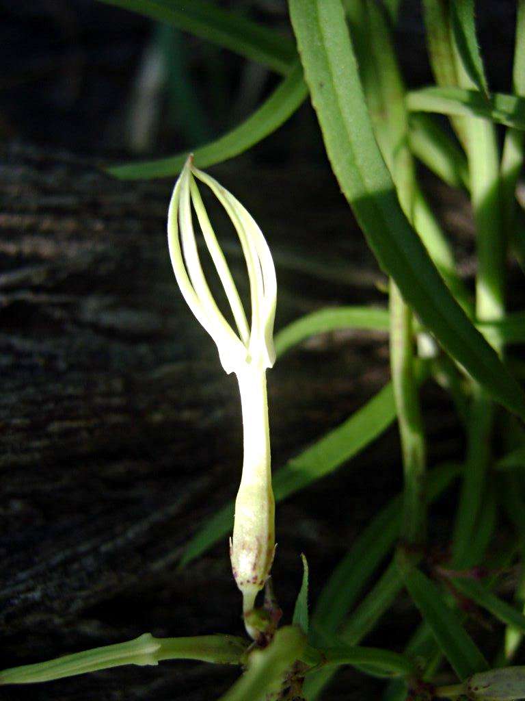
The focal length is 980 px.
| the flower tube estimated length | 4.2cm |
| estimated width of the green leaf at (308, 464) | 0.4cm |
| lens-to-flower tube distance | 8.8cm |
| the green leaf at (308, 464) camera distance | 11.0cm |
